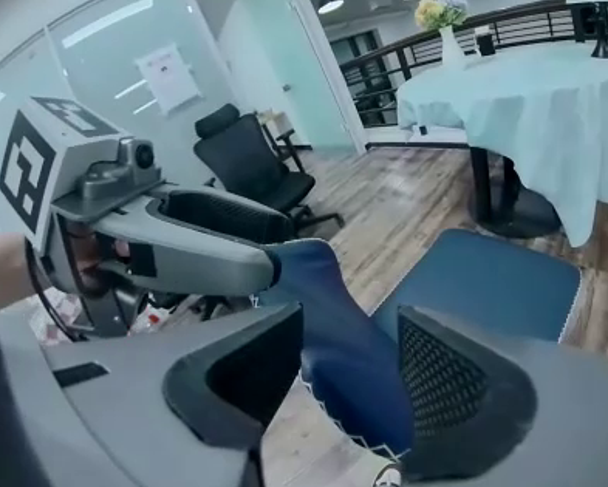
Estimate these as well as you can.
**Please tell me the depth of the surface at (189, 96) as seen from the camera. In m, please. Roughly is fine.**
1.47 m

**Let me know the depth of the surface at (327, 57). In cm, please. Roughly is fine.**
182 cm

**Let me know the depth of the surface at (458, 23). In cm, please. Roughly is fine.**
53 cm

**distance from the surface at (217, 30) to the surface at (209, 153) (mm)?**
3149 mm

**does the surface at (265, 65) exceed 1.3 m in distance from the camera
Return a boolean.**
True

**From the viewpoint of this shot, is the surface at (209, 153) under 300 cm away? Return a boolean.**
True

